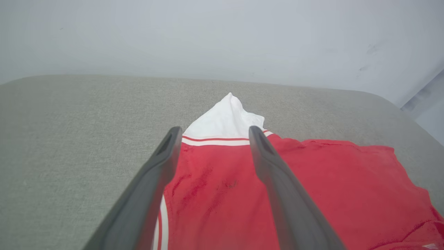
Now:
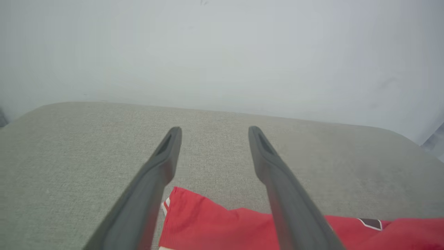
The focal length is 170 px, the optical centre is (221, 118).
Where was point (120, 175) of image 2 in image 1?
[102, 159]
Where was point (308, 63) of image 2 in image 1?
[301, 23]
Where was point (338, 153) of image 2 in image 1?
[326, 122]
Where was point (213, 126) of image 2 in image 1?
[200, 98]
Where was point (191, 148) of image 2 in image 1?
[177, 124]
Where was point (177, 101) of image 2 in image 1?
[159, 69]
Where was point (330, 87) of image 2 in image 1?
[322, 50]
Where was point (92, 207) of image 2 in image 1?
[75, 196]
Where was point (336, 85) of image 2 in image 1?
[329, 48]
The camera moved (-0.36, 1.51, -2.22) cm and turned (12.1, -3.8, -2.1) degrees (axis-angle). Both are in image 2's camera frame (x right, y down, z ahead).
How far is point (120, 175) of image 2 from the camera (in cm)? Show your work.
Match in image 1: (102, 159)
Lens distortion: small
Without the rotation = (102, 159) rotated by (-12.1, 3.8, 2.1) degrees = (108, 192)
Parallax in y = 192 − 175 = 17 px
Pixels from centre = 192 − 118 = 74 px
Depth = (focal length × move down − pixels from centre × move ahead) / parallax = (170 × 1.51 − 74 × (-2.22)) / 17 = (256.7 − (-164.28)) / 17 = 420.98 / 17 = 24.8 cm
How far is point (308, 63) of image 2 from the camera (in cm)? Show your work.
Match in image 1: (301, 23)
Lens distortion: small
Without the rotation = (301, 23) rotated by (-12.1, 3.8, 2.1) degrees = (310, 66)
Parallax in y = 66 − 63 = 3 px, too small to triangulate
Depth by eye ≈ 57.4 cm
